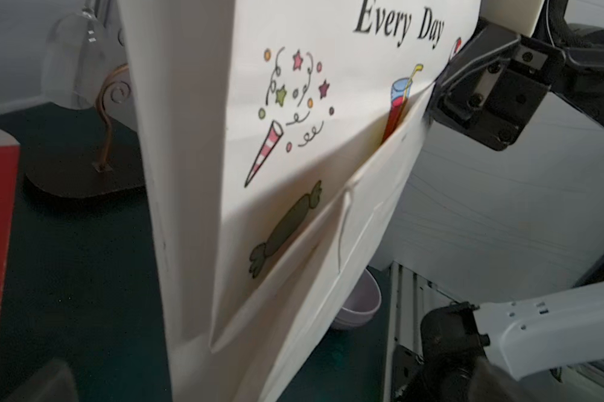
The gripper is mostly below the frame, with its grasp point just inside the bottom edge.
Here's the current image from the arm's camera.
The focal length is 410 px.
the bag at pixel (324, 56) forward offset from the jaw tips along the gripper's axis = 7 cm.
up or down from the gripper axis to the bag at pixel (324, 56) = Up.
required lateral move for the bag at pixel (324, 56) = Right.
